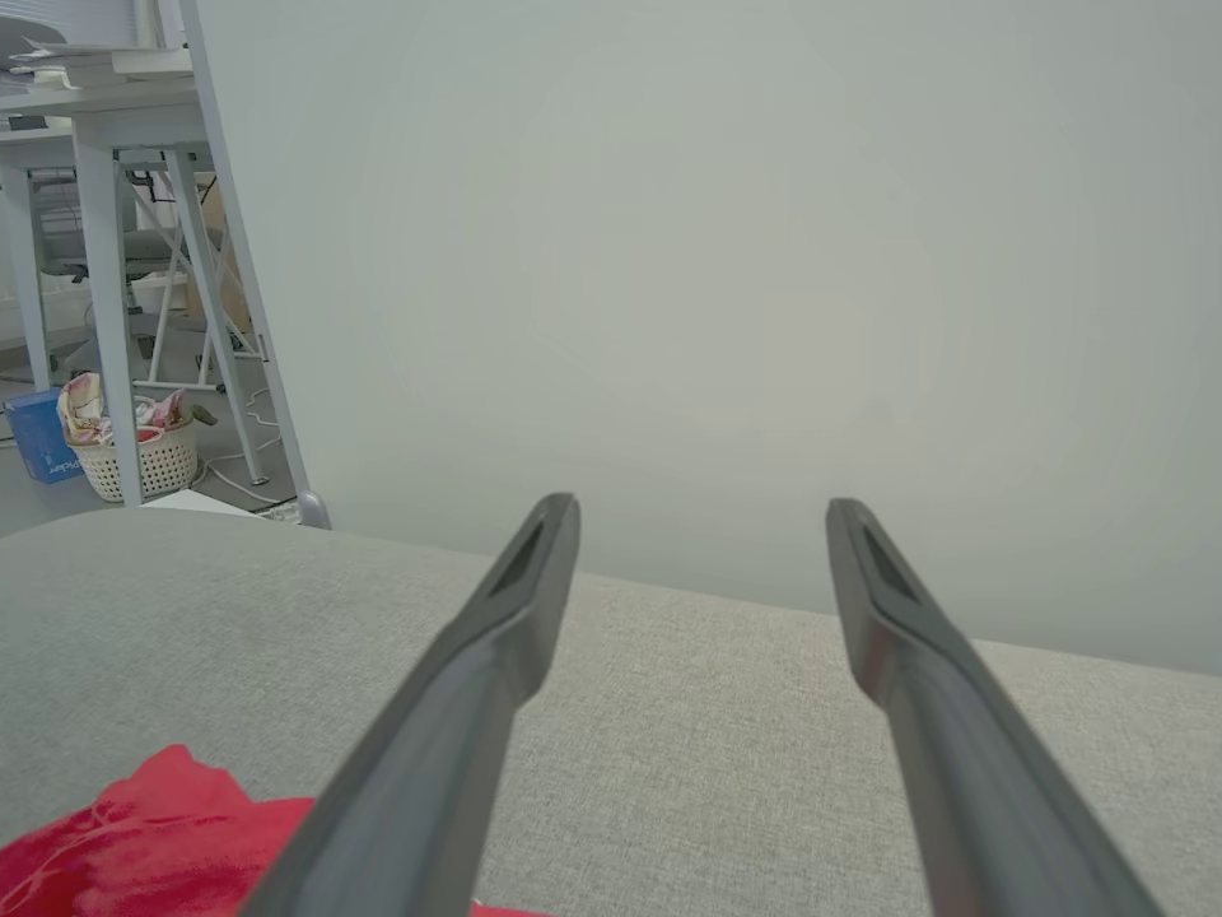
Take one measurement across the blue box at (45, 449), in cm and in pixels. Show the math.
Real size ≈ 22.1 cm
Edges: (29, 394), (55, 482)
Apparent size = √((55 − 29)² + (482 − 394)²) = 92 px
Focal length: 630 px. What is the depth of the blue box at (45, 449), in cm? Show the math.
Distance from the camera = focal length × real size ÷ apparent size = 630 × 22.1 ÷ 92 = 151.3 cm
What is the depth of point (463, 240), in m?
0.613
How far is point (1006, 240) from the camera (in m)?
0.456
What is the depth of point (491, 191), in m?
0.583
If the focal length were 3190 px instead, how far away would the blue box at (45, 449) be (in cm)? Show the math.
Distance from the camera = focal length × real size ÷ apparent size = 3190 × 22.1 ÷ 92 = 766.3 cm
